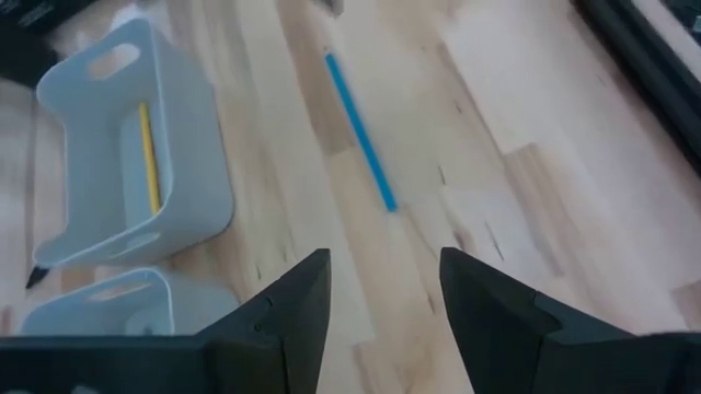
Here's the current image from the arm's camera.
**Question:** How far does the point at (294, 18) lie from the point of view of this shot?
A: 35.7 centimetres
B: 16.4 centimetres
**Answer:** A: 35.7 centimetres

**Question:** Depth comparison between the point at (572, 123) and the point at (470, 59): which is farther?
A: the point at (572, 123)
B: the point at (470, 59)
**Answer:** B: the point at (470, 59)

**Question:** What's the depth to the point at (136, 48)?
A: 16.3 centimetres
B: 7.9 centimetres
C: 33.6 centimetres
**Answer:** C: 33.6 centimetres

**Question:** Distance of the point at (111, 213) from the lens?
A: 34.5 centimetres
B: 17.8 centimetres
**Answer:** A: 34.5 centimetres

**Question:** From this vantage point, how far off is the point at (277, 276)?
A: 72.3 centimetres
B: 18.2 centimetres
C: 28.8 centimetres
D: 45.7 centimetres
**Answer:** C: 28.8 centimetres

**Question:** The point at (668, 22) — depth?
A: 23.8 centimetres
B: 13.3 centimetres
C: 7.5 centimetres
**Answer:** A: 23.8 centimetres

